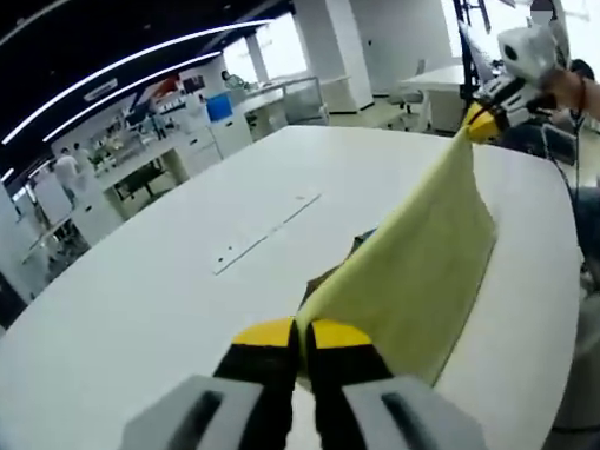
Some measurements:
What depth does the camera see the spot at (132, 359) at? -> 31 cm
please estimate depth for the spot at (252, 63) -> 516 cm
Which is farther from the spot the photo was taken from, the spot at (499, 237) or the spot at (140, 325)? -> The spot at (140, 325)
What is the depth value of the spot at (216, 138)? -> 220 cm
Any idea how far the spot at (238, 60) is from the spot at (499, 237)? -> 675 cm
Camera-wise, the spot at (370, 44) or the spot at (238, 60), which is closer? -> The spot at (370, 44)
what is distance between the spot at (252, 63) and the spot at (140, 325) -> 641 cm
